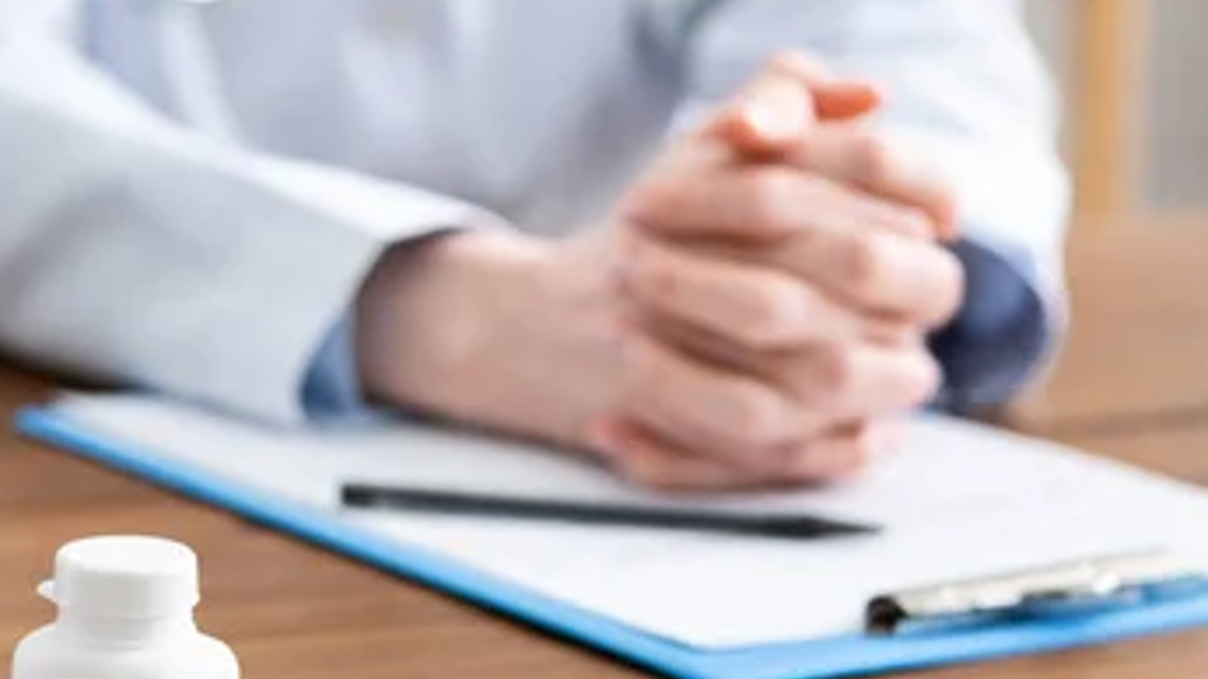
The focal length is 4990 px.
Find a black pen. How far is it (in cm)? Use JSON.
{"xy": [596, 512], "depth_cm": 127.6}
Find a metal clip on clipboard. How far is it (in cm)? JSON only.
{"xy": [1038, 589], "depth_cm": 118.9}
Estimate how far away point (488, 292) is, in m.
1.39
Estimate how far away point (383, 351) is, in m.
1.40
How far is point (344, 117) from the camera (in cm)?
158.9
